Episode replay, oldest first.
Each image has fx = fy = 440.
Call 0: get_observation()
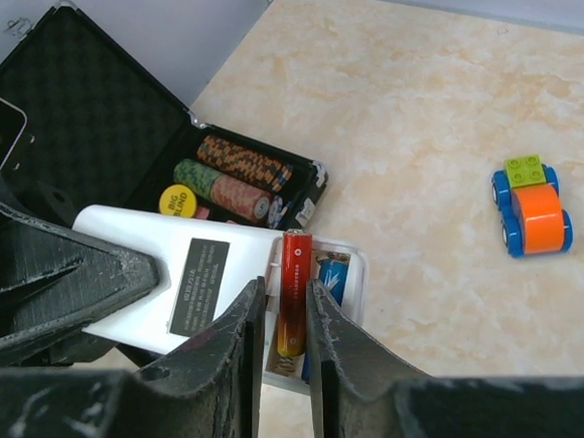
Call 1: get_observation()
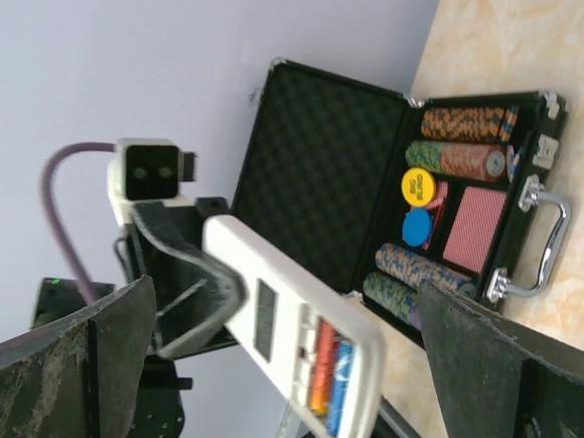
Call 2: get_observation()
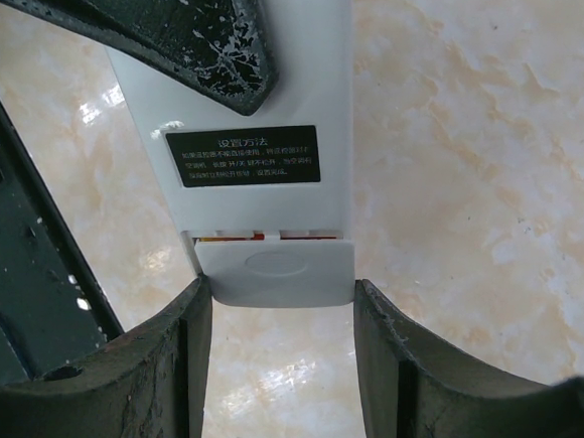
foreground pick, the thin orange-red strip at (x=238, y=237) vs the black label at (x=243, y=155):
The black label
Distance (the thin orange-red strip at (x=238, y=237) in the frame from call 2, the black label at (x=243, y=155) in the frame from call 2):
3.0 cm
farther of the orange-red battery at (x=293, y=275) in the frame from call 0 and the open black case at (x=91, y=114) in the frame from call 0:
The open black case
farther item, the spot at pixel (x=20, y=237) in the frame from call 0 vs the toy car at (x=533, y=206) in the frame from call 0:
The toy car at (x=533, y=206) in the frame from call 0
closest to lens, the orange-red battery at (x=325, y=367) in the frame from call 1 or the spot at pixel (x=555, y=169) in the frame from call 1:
The orange-red battery at (x=325, y=367) in the frame from call 1
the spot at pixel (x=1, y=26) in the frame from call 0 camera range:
49.5 cm
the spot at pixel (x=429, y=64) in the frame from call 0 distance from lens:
56.9 cm
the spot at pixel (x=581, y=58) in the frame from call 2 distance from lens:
25.5 cm
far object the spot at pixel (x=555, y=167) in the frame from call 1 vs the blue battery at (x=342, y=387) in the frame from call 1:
The spot at pixel (x=555, y=167) in the frame from call 1
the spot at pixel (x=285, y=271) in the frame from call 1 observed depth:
18.1 cm
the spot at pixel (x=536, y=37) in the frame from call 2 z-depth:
25.7 cm
